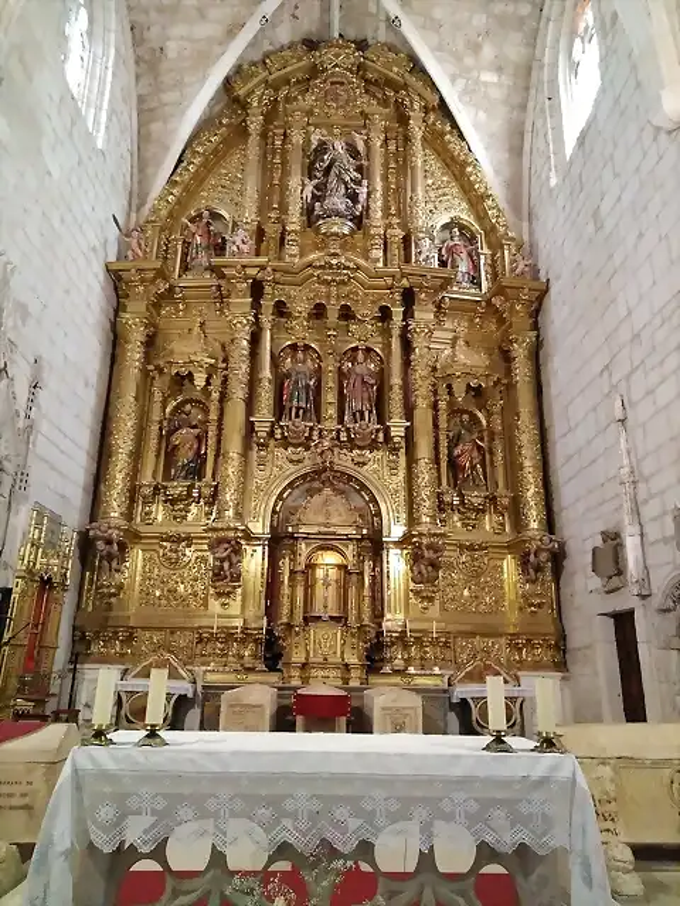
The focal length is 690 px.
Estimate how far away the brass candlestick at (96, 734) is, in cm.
325.4
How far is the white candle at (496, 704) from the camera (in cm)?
350.8
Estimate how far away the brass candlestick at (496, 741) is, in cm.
336.1
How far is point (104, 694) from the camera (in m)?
3.40
